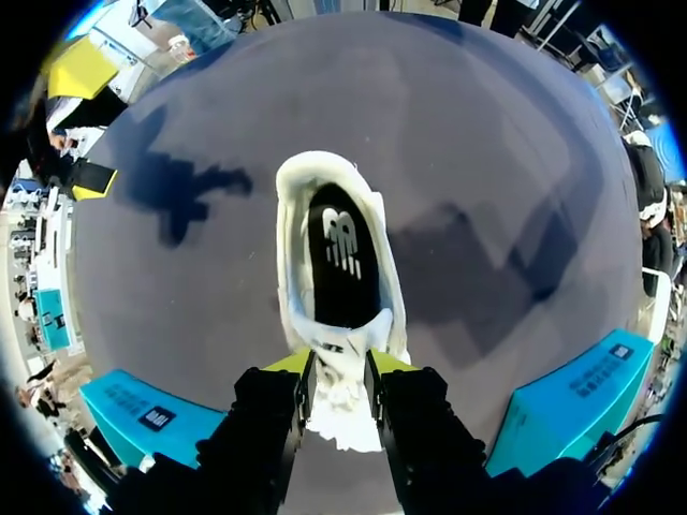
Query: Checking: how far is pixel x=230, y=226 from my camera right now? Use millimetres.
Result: 238 millimetres
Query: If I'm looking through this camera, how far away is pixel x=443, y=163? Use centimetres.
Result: 21.4 centimetres
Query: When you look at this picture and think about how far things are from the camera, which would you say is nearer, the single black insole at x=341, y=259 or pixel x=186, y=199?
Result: the single black insole at x=341, y=259
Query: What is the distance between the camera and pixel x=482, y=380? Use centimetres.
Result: 21.7 centimetres
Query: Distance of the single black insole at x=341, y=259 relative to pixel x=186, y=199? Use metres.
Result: 0.230 metres
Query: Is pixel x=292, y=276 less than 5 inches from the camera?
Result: no
